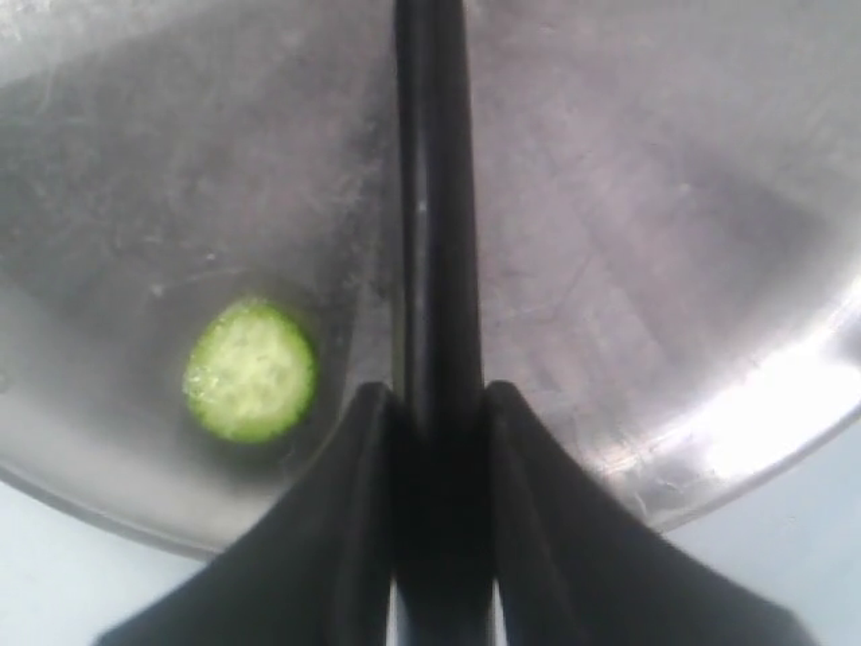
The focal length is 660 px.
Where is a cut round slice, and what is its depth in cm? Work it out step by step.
Pixel: (249, 370)
Endpoints: (209, 433), (297, 317)
Size in the image = √((297 − 209)² + (433 − 317)²) = 146 px
True size ≈ 2.7 cm
Depth = focal length × true size ÷ size in the image = 660 × 2.7 ÷ 146 = 12.2 cm
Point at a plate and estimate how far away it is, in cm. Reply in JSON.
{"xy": [647, 242], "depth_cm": 13.4}
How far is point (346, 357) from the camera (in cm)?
13.5
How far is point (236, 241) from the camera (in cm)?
12.8
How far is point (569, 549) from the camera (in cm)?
7.0
